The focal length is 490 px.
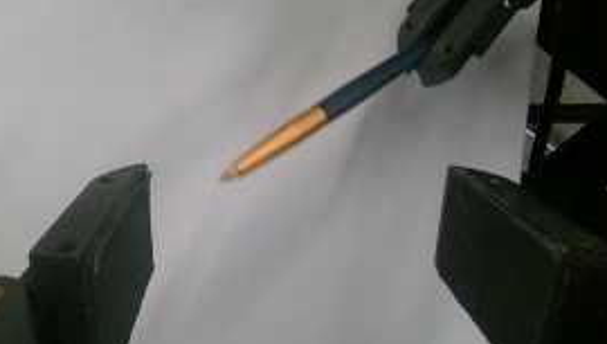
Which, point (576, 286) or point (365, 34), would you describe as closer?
point (576, 286)

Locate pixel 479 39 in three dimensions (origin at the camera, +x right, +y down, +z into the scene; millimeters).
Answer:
(63, -48, 187)

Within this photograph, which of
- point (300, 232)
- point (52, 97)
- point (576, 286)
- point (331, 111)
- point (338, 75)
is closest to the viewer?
point (576, 286)

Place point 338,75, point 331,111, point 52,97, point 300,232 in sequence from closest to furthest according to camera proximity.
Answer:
point 331,111 < point 52,97 < point 300,232 < point 338,75

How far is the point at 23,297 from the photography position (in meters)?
0.064

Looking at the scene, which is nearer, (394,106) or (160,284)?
(160,284)

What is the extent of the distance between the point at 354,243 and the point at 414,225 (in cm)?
3.8

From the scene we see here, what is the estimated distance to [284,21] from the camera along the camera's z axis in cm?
26.1

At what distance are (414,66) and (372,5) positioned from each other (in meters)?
0.128

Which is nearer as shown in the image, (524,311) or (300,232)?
(524,311)

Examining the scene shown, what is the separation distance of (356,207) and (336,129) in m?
0.041

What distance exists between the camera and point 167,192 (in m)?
0.189

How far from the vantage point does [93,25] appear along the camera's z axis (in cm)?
20.6

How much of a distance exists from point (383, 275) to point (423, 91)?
0.384 feet

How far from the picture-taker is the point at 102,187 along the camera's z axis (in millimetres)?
90

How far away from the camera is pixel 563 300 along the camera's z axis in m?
0.074

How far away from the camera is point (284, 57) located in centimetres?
25.0

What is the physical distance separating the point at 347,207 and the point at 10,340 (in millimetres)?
180

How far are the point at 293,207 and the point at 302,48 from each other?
3.61 inches

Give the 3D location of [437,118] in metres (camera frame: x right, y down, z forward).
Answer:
(0.073, -0.030, 0.282)

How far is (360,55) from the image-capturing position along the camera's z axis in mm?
276

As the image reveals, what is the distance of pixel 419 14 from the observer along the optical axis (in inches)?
7.52

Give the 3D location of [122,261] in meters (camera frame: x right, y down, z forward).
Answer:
(-0.032, 0.016, 0.082)
